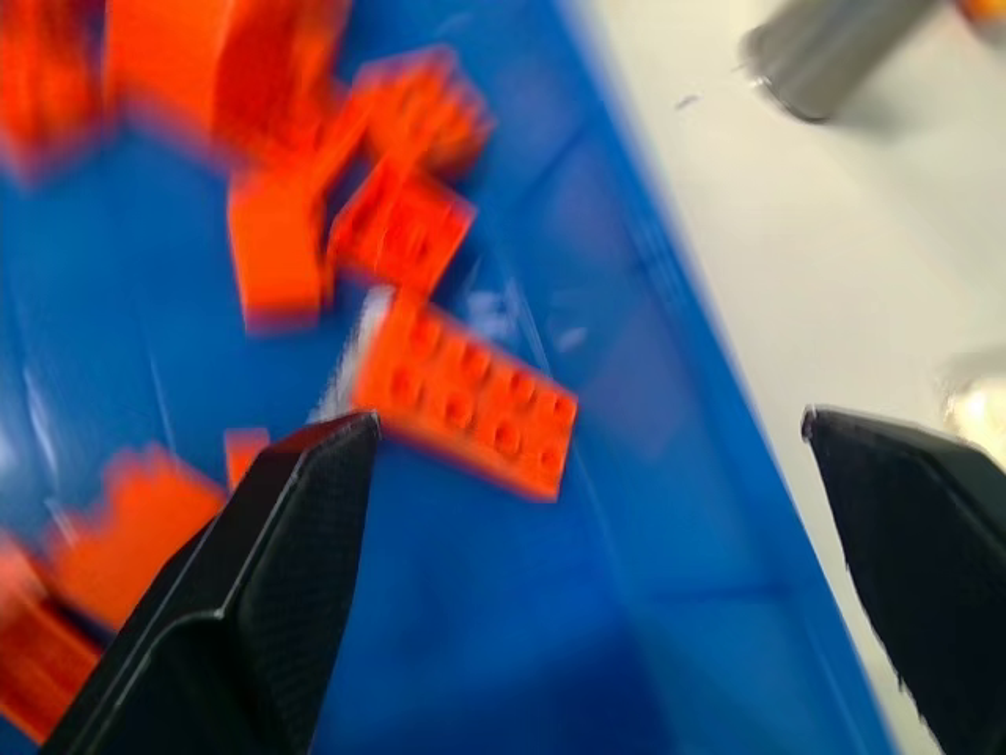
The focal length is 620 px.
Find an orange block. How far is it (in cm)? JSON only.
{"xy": [445, 392], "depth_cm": 15.6}
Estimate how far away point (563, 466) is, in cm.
17.0
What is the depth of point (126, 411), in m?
0.141
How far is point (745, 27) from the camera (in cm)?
30.8
